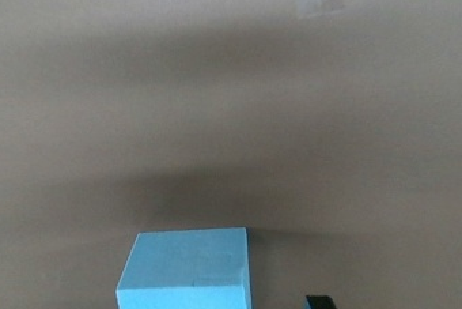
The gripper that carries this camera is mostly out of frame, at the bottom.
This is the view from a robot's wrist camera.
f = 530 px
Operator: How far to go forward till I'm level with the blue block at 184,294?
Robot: Roughly 0.076 m ahead of the tips.
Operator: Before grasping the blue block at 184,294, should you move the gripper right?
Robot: yes
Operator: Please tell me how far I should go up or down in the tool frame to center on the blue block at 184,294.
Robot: It's 0.031 m down in the gripper's frame.
